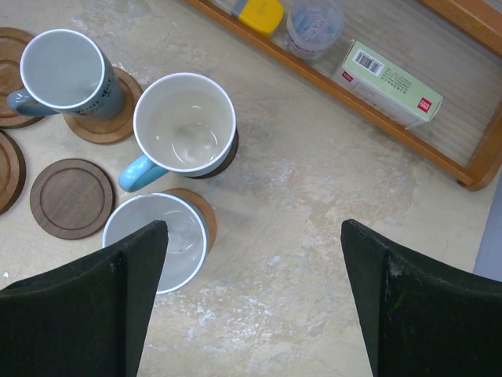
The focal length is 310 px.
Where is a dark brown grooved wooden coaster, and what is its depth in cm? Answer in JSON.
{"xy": [72, 196], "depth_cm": 33.9}
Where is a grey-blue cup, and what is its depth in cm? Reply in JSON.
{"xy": [68, 78], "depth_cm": 30.7}
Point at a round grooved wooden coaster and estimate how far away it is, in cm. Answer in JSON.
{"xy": [14, 39], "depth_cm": 33.6}
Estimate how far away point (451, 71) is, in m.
0.40
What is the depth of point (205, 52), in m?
0.36
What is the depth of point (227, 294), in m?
0.36
